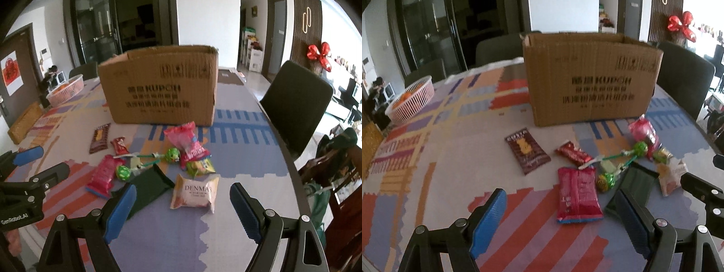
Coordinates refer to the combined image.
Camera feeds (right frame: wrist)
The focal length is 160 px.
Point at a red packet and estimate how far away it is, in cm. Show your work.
Pixel: (578, 198)
Endpoints: (559, 195), (597, 194)
Apparent size = sqrt((597 - 559)**2 + (195 - 194)**2) = 38 px
Real size ~ 4.8 cm
Distance from the camera = focal length * real size / apparent size = 160 * 4.8 / 38 = 20.2 cm
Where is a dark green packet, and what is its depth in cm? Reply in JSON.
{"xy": [634, 186], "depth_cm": 20.0}
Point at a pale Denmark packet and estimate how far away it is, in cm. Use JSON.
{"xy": [671, 176], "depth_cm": 19.0}
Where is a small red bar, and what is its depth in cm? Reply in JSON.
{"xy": [574, 153], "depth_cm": 23.3}
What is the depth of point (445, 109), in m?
0.38
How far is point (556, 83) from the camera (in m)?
0.23
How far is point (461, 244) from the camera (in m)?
0.05
